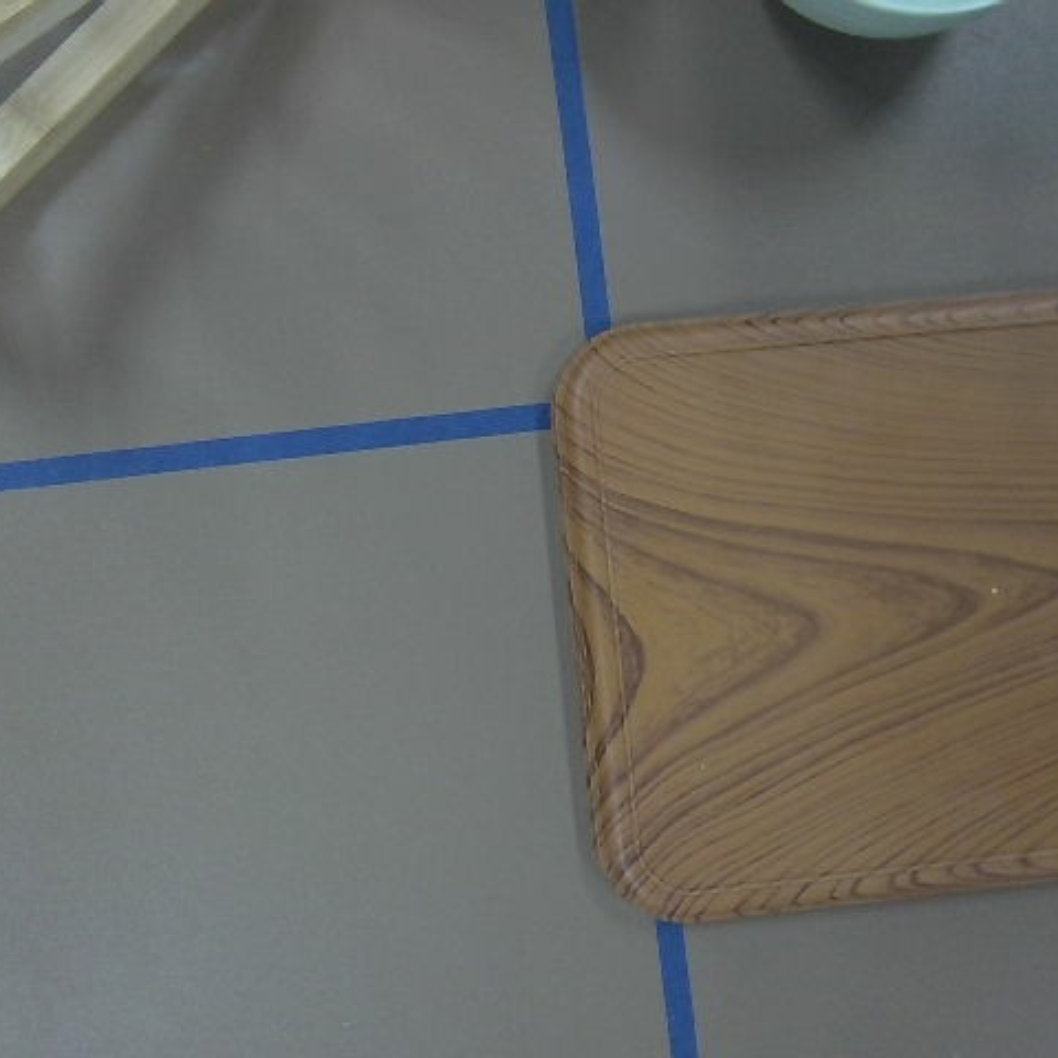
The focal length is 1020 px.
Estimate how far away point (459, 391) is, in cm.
38.1
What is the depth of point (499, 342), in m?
0.382
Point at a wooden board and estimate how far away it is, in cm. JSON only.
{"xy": [873, 541], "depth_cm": 37.2}
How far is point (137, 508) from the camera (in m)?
0.376
